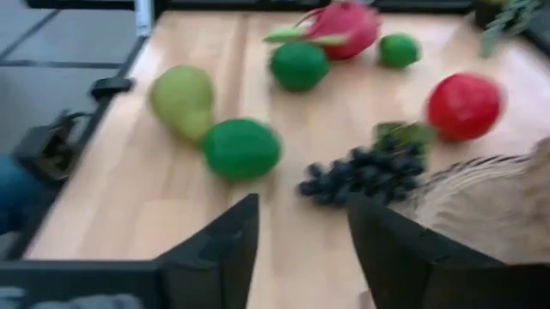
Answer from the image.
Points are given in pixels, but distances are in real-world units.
Can you measure the spot at x=92, y=46 to the spot at x=436, y=110?
roughly 2350 mm
what is distance of the spot at x=436, y=110 to the camera
roughly 335 mm
The spot at x=478, y=136 to the spot at x=69, y=169, how far?
roughly 473 mm
At what distance from the camera does the spot at x=92, y=46 appear?
roughly 1975 mm
